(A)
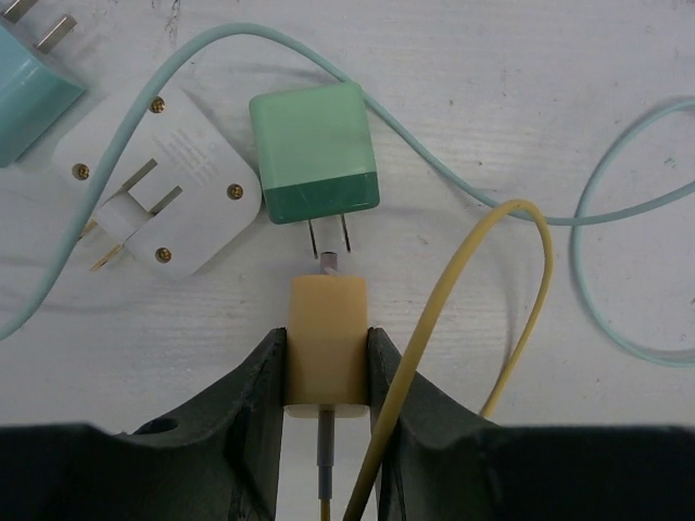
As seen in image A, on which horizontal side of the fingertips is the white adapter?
Left.

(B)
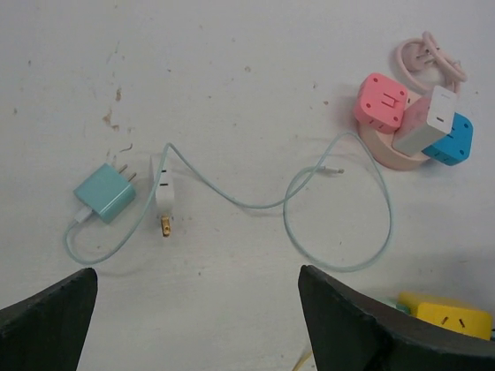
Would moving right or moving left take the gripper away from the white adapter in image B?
Left.

